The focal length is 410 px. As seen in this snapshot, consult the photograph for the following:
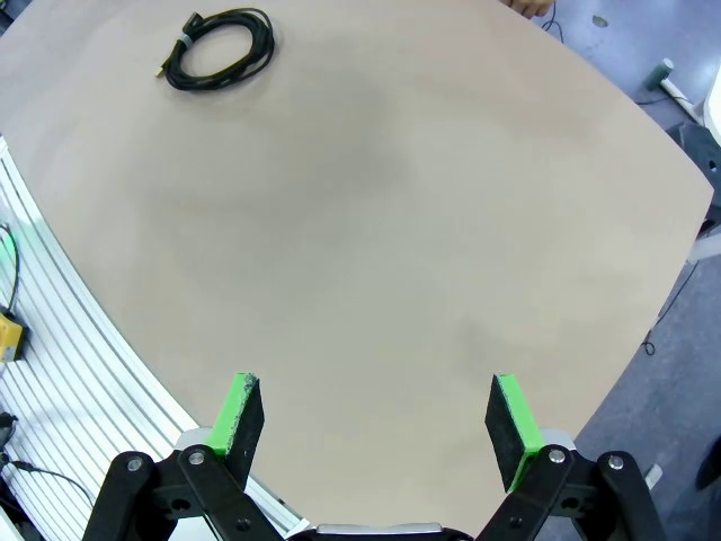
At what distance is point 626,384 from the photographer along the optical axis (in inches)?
45.84

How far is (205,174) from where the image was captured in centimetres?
40.0

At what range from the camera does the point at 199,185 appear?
1.309 ft

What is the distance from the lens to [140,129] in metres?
0.416

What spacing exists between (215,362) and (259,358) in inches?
1.83

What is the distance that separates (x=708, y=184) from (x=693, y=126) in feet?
2.575

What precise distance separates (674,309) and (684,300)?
0.067 m

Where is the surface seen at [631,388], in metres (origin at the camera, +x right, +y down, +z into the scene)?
(0.935, 0.377, 1.161)

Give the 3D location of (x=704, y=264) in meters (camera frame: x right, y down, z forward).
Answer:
(1.347, -0.062, 1.188)

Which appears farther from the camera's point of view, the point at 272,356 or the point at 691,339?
the point at 691,339

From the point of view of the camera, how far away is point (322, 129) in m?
0.398

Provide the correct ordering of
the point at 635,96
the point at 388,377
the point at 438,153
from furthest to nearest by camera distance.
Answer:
the point at 635,96 → the point at 438,153 → the point at 388,377

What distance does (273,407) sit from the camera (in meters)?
0.365

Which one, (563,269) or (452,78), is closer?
(563,269)

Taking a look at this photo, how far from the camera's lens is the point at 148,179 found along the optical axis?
405 mm

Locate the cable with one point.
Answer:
[220,49]

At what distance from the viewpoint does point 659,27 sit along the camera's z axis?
4.399ft

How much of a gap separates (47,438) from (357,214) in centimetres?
66.5
